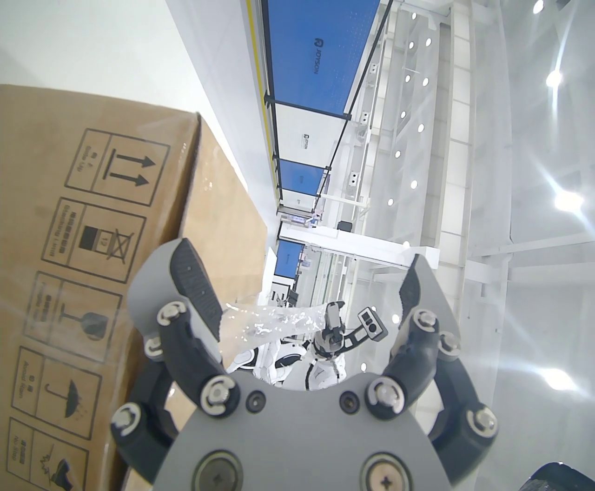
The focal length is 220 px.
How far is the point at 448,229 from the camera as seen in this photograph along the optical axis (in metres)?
7.90

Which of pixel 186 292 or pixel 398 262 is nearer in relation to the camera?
pixel 186 292

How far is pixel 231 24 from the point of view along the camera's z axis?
154.2 centimetres

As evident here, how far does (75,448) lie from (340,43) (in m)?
2.80

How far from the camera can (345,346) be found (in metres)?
0.49

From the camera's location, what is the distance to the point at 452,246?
7.90 meters

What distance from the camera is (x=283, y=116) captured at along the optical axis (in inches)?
122.33

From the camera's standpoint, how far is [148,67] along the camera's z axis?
9.74 inches

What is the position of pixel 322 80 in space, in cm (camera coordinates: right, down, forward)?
(21.7, -186.2, 243.1)

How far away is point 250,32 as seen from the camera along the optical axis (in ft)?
6.11

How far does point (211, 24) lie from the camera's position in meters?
1.31

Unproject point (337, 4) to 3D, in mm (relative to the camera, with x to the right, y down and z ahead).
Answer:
(278, -1981, 1681)

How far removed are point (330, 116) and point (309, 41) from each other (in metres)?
0.99

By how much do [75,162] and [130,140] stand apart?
0.03 m

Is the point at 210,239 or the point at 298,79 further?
the point at 298,79

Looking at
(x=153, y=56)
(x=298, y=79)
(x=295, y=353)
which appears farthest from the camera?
(x=298, y=79)

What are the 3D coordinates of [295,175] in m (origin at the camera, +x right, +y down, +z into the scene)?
(-0.155, -1.545, 4.897)

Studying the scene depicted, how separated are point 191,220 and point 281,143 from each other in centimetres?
406.6

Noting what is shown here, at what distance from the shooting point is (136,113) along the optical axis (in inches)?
4.19

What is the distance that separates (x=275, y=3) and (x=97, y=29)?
96.62 inches

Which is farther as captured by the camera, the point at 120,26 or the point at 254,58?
the point at 254,58

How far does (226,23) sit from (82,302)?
2.15m

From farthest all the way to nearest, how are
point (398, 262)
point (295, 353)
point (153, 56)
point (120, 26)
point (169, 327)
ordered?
point (398, 262) > point (295, 353) > point (153, 56) > point (120, 26) > point (169, 327)
